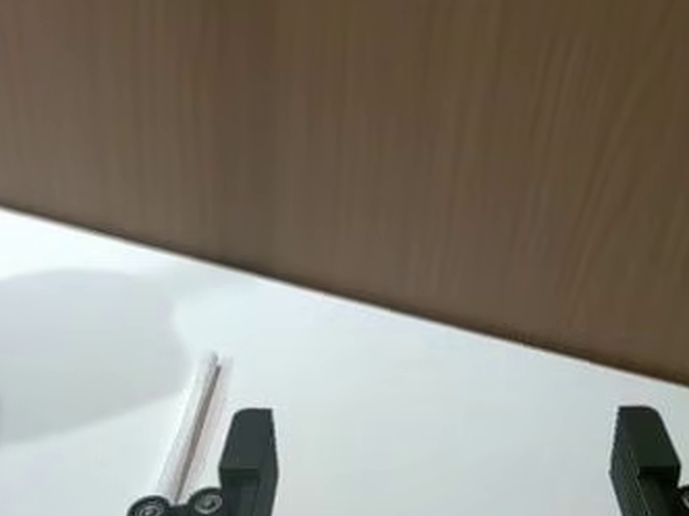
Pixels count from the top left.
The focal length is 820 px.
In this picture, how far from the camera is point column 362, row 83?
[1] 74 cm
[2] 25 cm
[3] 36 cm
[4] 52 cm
[3] 36 cm
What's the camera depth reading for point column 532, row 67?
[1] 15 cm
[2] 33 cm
[2] 33 cm
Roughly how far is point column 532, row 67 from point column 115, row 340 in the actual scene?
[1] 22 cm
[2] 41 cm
[1] 22 cm
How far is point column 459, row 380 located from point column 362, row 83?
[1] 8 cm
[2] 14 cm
[2] 14 cm
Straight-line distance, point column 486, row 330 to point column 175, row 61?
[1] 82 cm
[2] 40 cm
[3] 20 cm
[3] 20 cm
